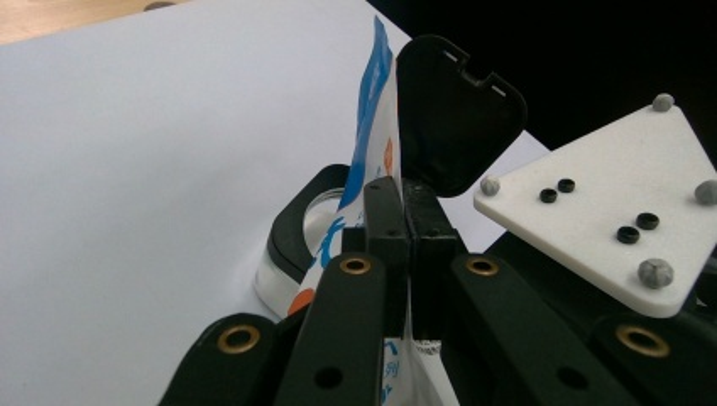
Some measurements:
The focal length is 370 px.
- Give me the range from the camera to the spot at pixel (410, 129).
1: 2.3in
2: 1.2in
3: 4.3in
4: 8.0in
- 4: 8.0in
- What depth would a depth sensor at the camera report for the spot at pixel (394, 264)?
1: 3.2in
2: 1.6in
- 1: 3.2in
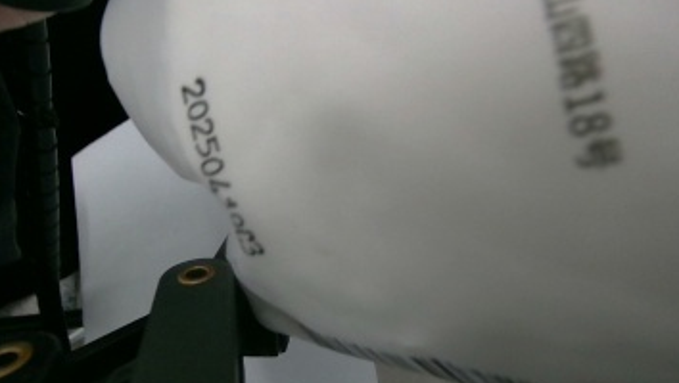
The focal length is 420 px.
- Give me the range from the camera to the spot at pixel (112, 146).
1: 6.1in
2: 13.5in
3: 4.1in
4: 9.1in
- 2: 13.5in
- What depth would a depth sensor at the camera report for the spot at pixel (117, 135)?
1: 24.5in
2: 14.0in
- 2: 14.0in
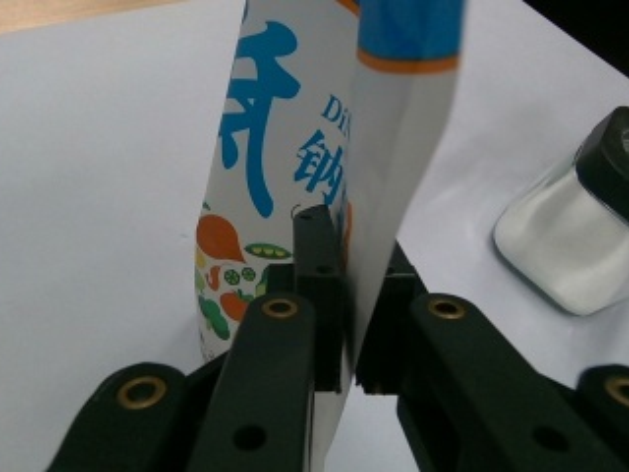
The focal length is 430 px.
- Give me the range from the camera to the spot at pixel (537, 144).
1: 52.7in
2: 13.8in
3: 26.9in
- 2: 13.8in
- What depth would a depth sensor at the camera report for the spot at pixel (32, 402)?
1: 3.4in
2: 5.5in
3: 2.1in
4: 8.8in
- 2: 5.5in
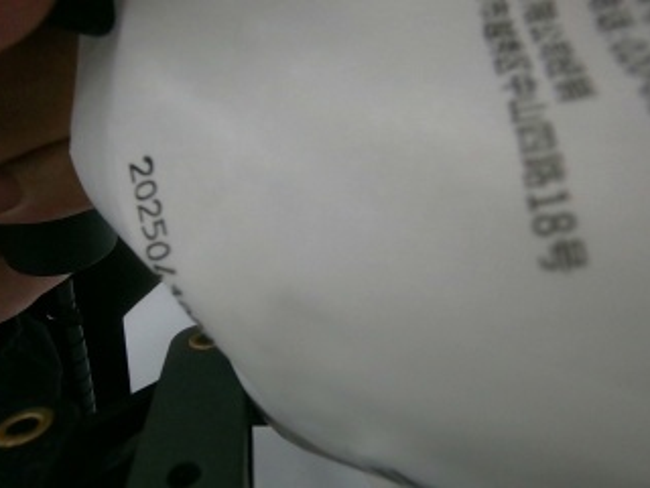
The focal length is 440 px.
- Give me the range from the camera to the spot at pixel (624, 179).
1: 1.8in
2: 2.5in
3: 3.6in
- 1: 1.8in
- What depth would a depth sensor at the camera report for the spot at pixel (196, 383)?
1: 15.5in
2: 7.1in
3: 3.3in
- 3: 3.3in
